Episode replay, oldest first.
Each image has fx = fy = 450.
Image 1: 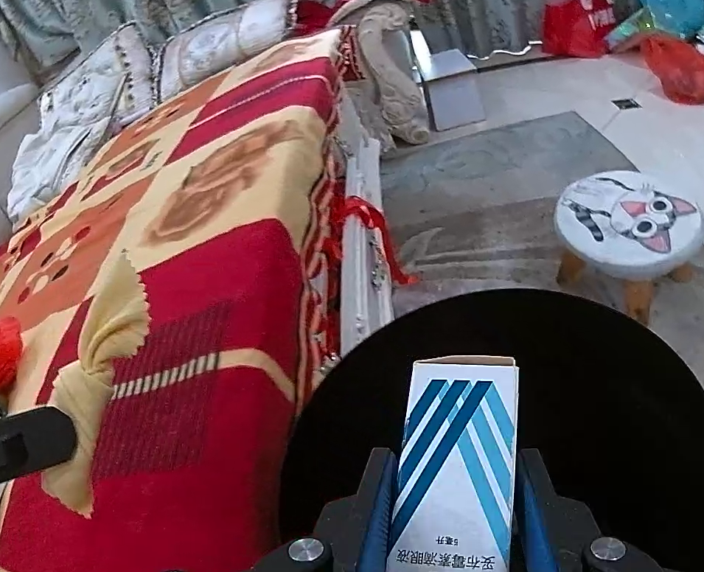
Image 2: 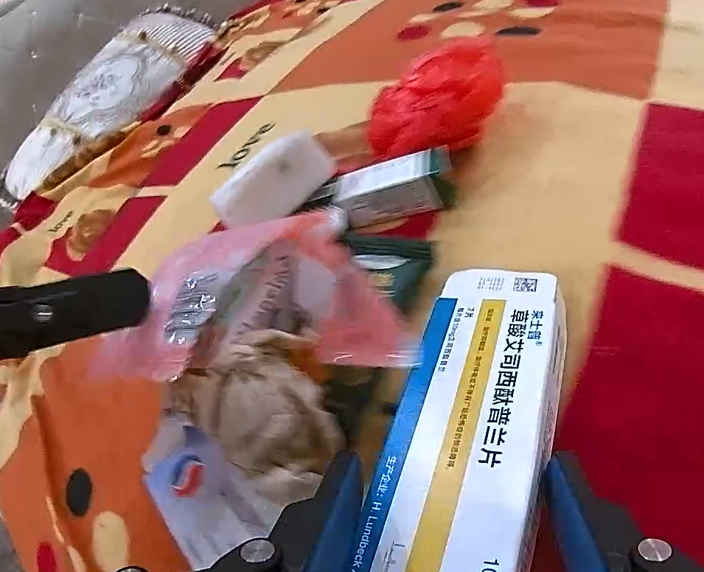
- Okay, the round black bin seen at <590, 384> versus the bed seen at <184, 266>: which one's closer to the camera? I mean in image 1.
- Measured from the camera, the closer of the round black bin seen at <590, 384> and the bed seen at <184, 266> is the round black bin.
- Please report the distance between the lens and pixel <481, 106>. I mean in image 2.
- The z-distance from the camera to pixel <481, 106> is 0.215 m.
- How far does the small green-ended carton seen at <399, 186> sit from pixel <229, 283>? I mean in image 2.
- The small green-ended carton seen at <399, 186> lies at a distance from pixel <229, 283> of about 0.096 m.
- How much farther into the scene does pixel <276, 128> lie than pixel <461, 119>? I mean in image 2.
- Along the optical axis, pixel <276, 128> is offset behind pixel <461, 119> by 0.141 m.
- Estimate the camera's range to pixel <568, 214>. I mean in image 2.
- Along the camera's viewing axis, pixel <568, 214> is 0.180 m out.
